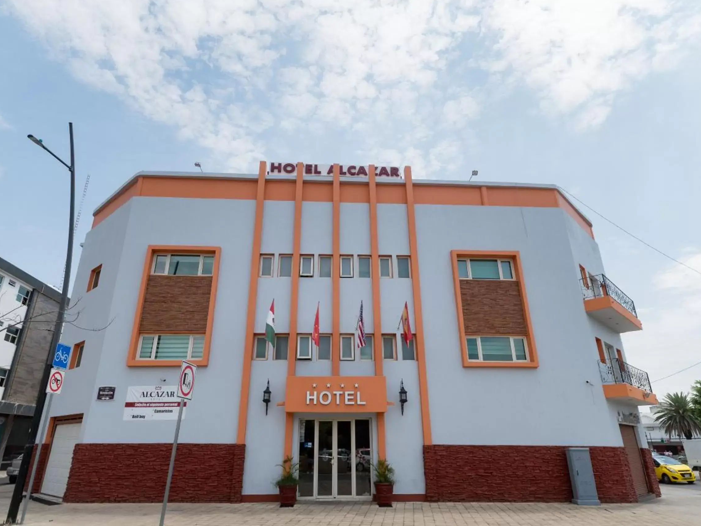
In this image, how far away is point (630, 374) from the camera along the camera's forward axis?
19419mm

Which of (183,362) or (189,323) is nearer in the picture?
(183,362)

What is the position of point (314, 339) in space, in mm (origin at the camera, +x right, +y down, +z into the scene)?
(-1303, 2750, 16530)

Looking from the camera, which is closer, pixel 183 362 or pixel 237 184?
pixel 183 362

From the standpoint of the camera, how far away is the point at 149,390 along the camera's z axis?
16.5 metres

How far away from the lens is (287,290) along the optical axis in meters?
18.2

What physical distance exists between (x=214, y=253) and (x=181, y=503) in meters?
9.03

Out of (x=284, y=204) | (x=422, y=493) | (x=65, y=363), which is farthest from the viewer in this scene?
(x=284, y=204)

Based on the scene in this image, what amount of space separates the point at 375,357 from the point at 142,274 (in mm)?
9745

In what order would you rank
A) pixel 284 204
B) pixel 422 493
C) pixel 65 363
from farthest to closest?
pixel 284 204 → pixel 422 493 → pixel 65 363

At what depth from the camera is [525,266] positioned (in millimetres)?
19230

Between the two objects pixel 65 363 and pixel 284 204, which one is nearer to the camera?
pixel 65 363

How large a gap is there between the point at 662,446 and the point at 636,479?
216ft

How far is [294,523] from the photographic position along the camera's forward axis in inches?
484

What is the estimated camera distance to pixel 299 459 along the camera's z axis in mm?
16272

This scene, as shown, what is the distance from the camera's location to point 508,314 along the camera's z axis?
18.4 metres

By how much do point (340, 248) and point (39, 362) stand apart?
32130 mm

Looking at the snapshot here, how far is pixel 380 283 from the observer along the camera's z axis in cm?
1838

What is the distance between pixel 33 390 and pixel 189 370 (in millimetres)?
36002

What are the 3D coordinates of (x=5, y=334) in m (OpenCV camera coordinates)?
(-26.16, 5.43, 34.23)

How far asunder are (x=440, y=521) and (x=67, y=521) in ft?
32.7

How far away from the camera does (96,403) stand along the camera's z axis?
1626 cm

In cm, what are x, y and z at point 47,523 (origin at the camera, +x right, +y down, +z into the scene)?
(-771, 663, 1164)
